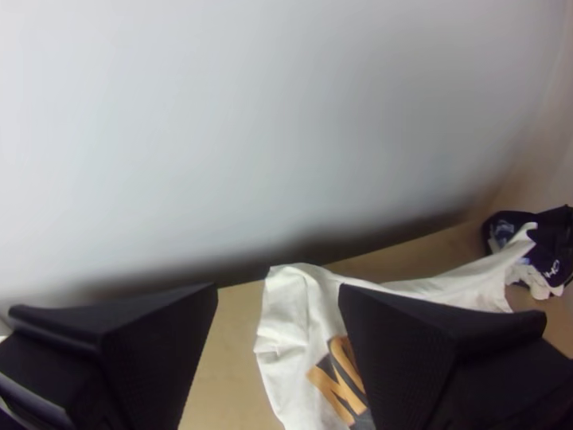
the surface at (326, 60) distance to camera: 34.6 centimeters
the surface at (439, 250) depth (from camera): 55.0 centimeters
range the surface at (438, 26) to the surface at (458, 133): 28.8 centimeters
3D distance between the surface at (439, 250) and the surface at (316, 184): 32.5 centimeters
